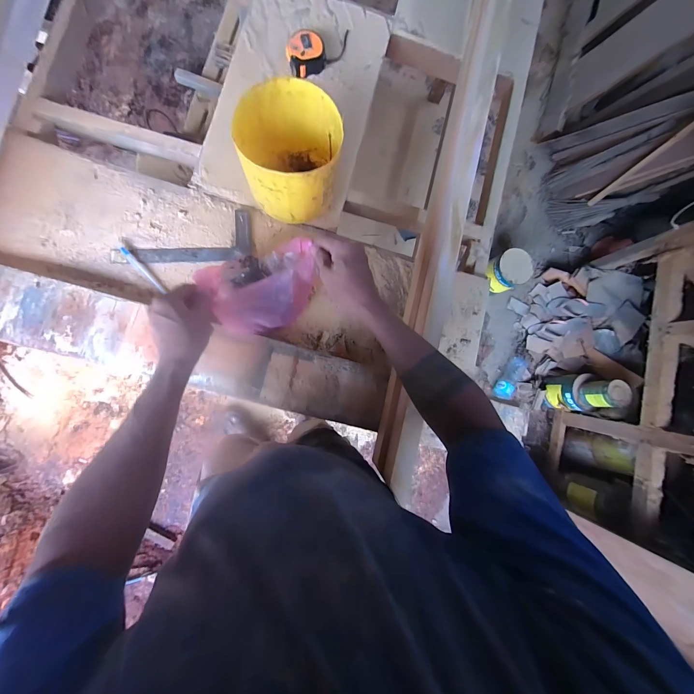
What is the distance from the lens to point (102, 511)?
0.295 metres

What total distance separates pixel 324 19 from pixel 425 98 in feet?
3.777

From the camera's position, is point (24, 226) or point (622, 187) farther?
point (622, 187)

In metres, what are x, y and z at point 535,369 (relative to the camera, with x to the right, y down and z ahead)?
(0.949, 0.113, 1.472)

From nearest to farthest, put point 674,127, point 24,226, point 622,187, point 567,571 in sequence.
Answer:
point 567,571 → point 24,226 → point 674,127 → point 622,187

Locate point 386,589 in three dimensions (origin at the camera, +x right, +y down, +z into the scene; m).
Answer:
(0.027, 0.165, 0.199)

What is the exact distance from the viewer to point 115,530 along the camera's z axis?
302mm

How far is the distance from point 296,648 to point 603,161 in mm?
2070

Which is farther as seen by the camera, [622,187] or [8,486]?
[622,187]

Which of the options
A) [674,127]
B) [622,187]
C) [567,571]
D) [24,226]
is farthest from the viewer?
[622,187]

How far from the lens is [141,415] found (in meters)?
0.327

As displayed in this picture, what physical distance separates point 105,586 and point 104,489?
0.089 metres

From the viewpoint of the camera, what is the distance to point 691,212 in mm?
976

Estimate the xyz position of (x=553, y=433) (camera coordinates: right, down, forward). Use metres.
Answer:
(0.964, 0.404, 1.369)

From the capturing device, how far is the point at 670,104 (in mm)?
1205

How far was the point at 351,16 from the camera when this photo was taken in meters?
0.646

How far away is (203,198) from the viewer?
1.880ft

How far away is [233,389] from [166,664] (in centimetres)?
37.2

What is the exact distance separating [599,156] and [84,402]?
2615 mm

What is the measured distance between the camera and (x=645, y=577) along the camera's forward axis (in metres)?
0.860

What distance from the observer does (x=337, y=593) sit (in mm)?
200

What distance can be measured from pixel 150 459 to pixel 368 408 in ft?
1.118

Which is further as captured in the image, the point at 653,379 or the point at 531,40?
the point at 653,379
